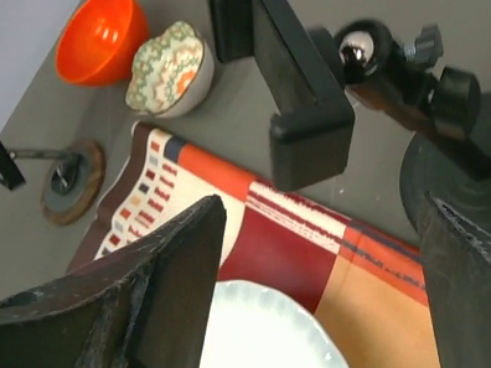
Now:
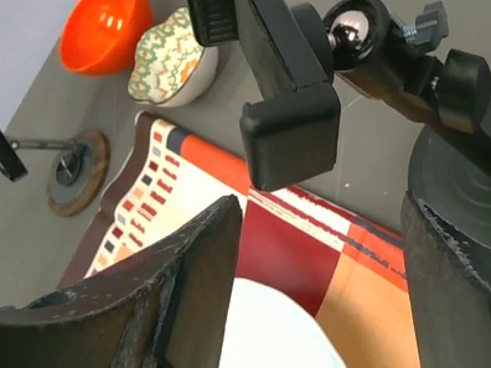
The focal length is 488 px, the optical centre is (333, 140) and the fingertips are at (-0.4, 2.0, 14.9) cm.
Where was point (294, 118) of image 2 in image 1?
[316, 128]
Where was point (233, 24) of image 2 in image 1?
[250, 43]
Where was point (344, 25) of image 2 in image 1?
[351, 45]
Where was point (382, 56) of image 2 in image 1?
[384, 72]
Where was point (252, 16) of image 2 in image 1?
[274, 38]
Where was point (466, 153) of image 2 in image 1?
[455, 159]
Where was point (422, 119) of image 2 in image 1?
[417, 128]
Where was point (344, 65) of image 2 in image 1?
[352, 80]
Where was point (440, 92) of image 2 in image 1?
[436, 104]
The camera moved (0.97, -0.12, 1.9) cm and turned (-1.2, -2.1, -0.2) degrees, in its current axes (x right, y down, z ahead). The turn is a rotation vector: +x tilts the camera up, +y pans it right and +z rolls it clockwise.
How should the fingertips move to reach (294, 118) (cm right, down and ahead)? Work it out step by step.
Same point in image 1: (316, 128)
Lens distortion: small
With the camera's turn undone = (316, 128) rotated by (1.2, 2.1, 0.2) degrees = (334, 118)
Parallax in x = 334 - 294 = 40 px
Pixels from centre = 334 - 333 = 1 px
Depth = (focal length * move right - pixels from centre * move ahead) / parallax = (488 * 0.97 - 1 * 1.9) / 40 = (473.36 - 1.9) / 40 = 471.46 / 40 = 11.8 cm
Right of the camera = (x - centre x) * depth / focal length = (294 - 333) * 11.8 / 488 = -0.9 cm
Down from the camera = (y - centre y) * depth / focal length = (118 - 140) * 11.8 / 488 = -0.5 cm
From the fingertips = (right, down, depth) - fingertips = (-0.9, -0.5, 11.8) - (-0.4, 2.0, 14.9) = (-0.5, -2.5, -3.1) cm
Would closing now pinch that exact spot? no
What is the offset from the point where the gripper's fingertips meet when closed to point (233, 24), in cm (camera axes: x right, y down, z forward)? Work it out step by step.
Same point in image 1: (250, 43)
Lens distortion: small
With the camera's turn undone = (250, 43) rotated by (1.2, 2.1, 0.2) degrees = (268, 33)
Parallax in x = 268 - 233 = 35 px
Pixels from centre = 268 - 333 = -65 px
Depth = (focal length * move right - pixels from centre * move ahead) / parallax = (488 * 0.97 - (-65) * 1.9) / 35 = (473.36 - (-123.5)) / 35 = 596.86 / 35 = 17.1 cm
Right of the camera = (x - centre x) * depth / focal length = (233 - 333) * 17.1 / 488 = -3.5 cm
Down from the camera = (y - centre y) * depth / focal length = (24 - 140) * 17.1 / 488 = -4.1 cm
From the fingertips = (right, down, depth) - fingertips = (-3.5, -4.1, 17.1) - (-0.4, 2.0, 14.9) = (-3.1, -6.1, 2.2) cm
Would closing now pinch that exact spot? no
